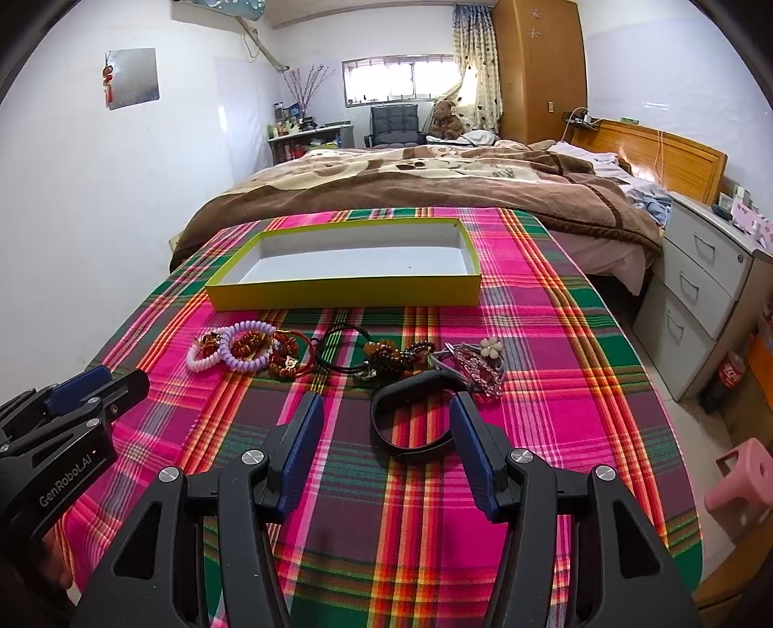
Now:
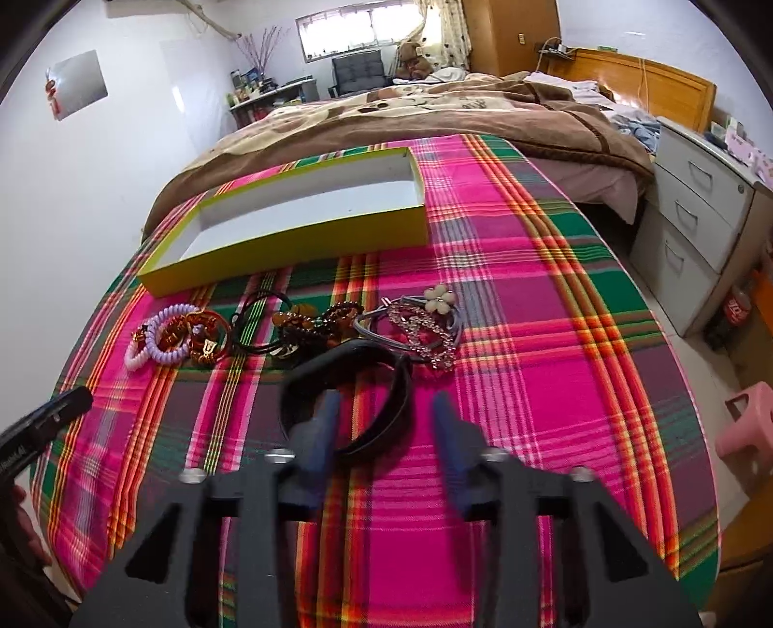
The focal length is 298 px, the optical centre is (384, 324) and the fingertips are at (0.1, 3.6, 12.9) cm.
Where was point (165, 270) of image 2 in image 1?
[232, 287]
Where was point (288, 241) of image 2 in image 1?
[357, 286]
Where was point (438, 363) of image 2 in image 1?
[491, 392]
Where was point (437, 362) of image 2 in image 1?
[490, 391]
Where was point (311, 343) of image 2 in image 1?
[394, 370]
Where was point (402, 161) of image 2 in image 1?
[452, 230]
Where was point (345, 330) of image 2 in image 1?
[416, 364]
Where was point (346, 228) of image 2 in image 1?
[410, 284]
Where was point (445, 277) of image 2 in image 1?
[491, 332]
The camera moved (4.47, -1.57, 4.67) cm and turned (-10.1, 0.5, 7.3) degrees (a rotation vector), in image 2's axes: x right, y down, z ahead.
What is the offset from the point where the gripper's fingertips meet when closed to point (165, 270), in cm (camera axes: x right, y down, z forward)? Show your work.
Same point in image 1: (232, 287)
Lens distortion: too large to triangulate
Depth ≈ 21.1 cm
Right of the camera ≈ -19.6 cm
Down from the camera ≈ -4.9 cm
From the fingertips = (right, down, depth) - fingertips = (-19.6, -4.9, 21.1) - (0.1, 3.6, 12.9) = (-19.7, -8.5, 8.2) cm
Between the fingers? no
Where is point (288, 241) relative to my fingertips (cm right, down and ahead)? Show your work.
Same point in image 1: (357, 286)
Lens distortion: too large to triangulate
Depth ≈ 19.9 cm
Right of the camera ≈ -6.8 cm
Down from the camera ≈ -5.9 cm
From the fingertips = (right, down, depth) - fingertips = (-6.8, -5.9, 19.9) - (0.1, 3.6, 12.9) = (-6.9, -9.5, 7.0) cm
Between the fingers? no
